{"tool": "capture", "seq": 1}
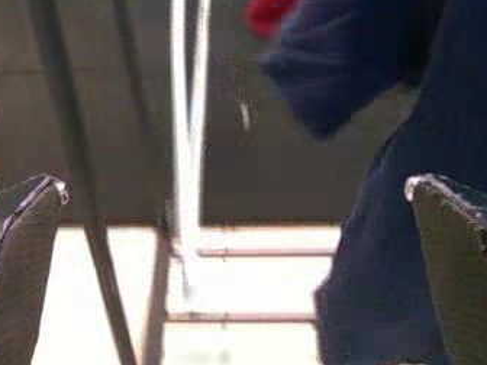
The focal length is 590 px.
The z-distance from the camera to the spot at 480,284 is 3.6 inches.
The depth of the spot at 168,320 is 37.7 inches.
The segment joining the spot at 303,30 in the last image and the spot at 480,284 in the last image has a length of 12.8 inches.
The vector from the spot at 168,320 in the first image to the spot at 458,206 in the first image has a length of 35.3 inches.
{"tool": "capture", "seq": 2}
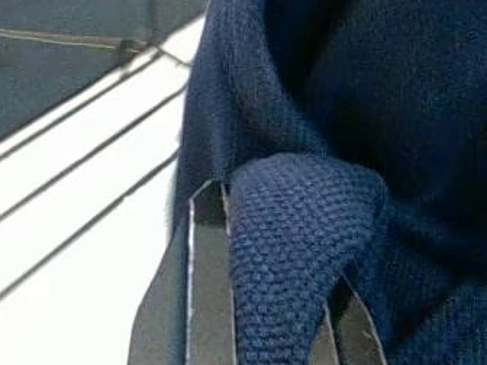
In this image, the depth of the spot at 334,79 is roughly 3.8 inches.
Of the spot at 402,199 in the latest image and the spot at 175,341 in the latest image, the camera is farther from the spot at 402,199 in the latest image.
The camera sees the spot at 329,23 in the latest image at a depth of 3.8 inches.
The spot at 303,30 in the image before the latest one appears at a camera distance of 15.5 inches.
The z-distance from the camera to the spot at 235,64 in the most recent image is 3.6 inches.
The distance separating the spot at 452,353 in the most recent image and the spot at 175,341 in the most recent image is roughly 2.0 inches.
